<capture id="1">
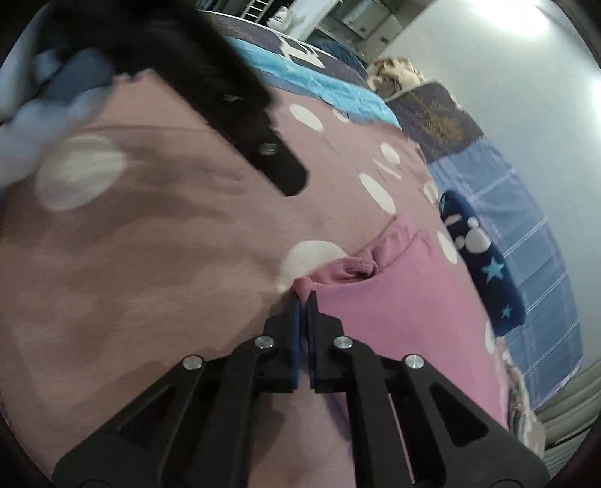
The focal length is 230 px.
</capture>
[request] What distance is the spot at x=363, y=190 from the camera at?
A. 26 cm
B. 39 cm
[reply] A.
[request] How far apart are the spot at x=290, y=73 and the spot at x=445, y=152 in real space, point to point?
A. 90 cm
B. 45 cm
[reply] A.
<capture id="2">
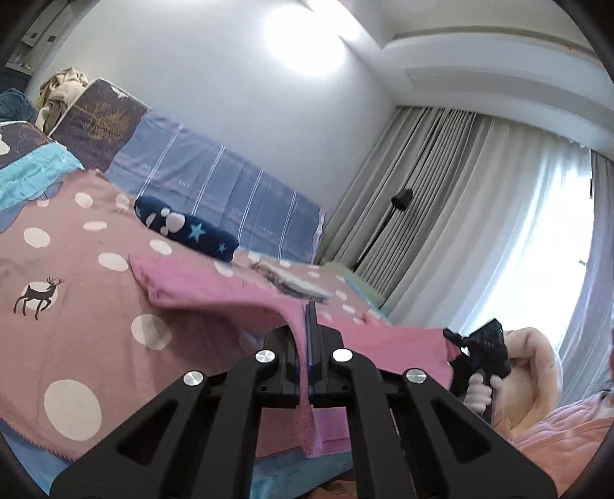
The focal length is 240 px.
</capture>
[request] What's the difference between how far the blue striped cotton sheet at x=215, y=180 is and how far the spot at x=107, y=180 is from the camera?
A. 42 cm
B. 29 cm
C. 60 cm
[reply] C.
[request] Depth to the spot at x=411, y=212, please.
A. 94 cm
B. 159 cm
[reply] B.
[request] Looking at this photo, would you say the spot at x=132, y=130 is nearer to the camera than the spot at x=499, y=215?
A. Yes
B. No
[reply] A.
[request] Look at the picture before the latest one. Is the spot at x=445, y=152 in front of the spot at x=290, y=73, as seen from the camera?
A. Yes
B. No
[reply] B.
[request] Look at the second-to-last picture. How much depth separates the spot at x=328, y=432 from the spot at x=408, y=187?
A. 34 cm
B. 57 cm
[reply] A.
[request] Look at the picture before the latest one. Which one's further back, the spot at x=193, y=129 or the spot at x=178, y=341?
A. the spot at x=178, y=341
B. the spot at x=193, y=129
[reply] B.
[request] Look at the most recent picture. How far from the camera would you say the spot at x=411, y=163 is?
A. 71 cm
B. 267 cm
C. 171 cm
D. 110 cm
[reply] C.
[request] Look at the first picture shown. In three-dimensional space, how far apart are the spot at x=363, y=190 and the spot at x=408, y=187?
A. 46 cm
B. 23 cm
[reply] B.
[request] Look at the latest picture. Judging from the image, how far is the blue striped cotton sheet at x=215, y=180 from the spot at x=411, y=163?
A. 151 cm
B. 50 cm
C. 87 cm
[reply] A.
